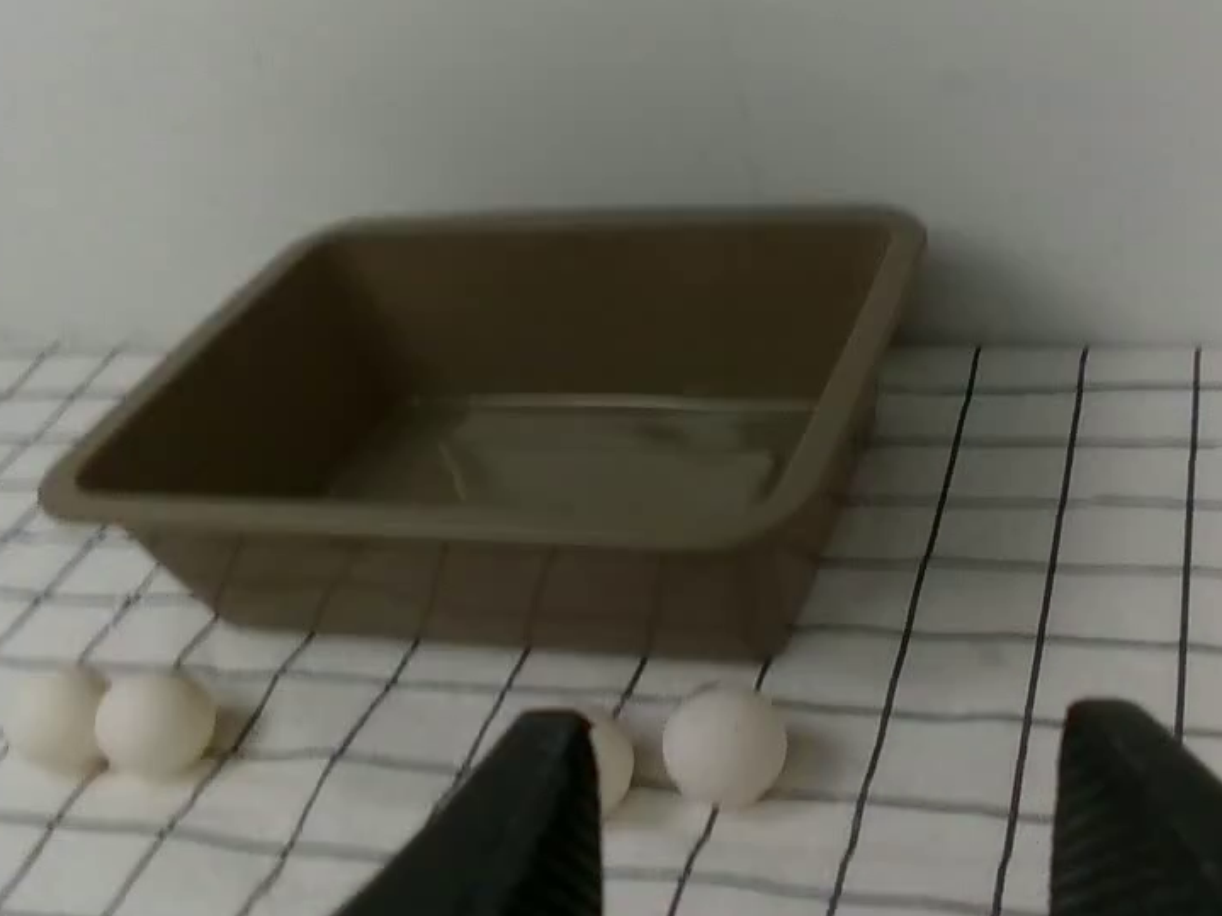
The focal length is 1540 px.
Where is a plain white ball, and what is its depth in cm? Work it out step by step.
Pixel: (726, 743)
Edges: (661, 746), (787, 746)
Apparent span = 787 - 661 = 126 px
Actual span ≈ 4.1 cm
Depth = focal length · actual span / apparent span = 1540 · 4.1 / 126 = 50.1 cm
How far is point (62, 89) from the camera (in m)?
0.78
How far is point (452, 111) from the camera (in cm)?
72.1
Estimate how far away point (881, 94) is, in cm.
65.4
